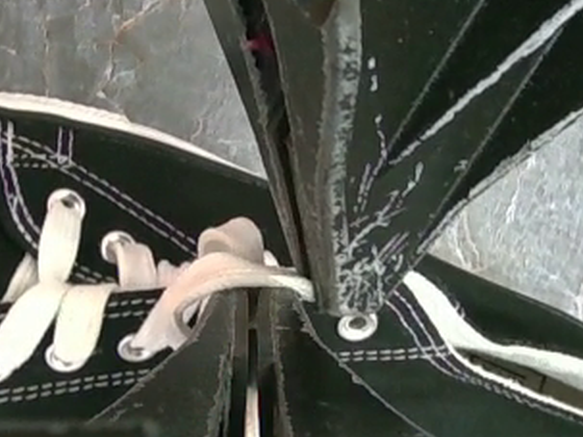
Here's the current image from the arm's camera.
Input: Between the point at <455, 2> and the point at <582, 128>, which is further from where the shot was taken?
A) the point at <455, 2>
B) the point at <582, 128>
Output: B
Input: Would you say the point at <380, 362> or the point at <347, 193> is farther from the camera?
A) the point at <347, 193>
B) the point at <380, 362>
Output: B
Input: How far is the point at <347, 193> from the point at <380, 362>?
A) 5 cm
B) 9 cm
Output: B
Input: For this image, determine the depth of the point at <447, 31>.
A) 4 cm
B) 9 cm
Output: B
